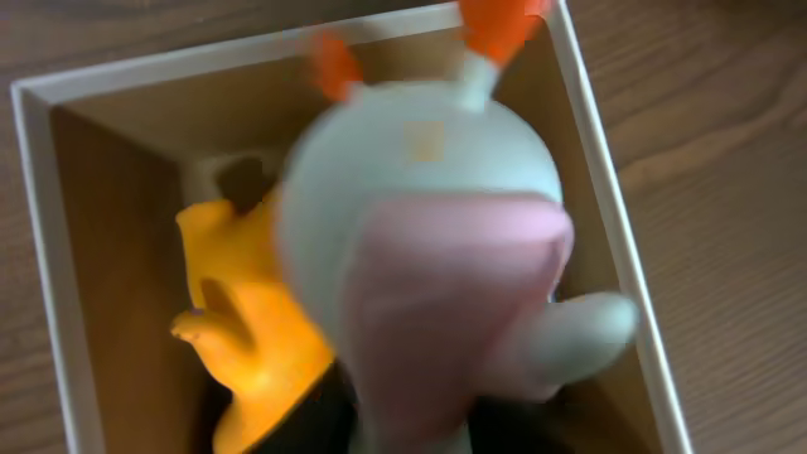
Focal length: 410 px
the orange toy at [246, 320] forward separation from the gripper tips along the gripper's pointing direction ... 6.1 centimeters
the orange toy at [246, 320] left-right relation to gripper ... Left
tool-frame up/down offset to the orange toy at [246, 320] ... 3.4 centimeters down
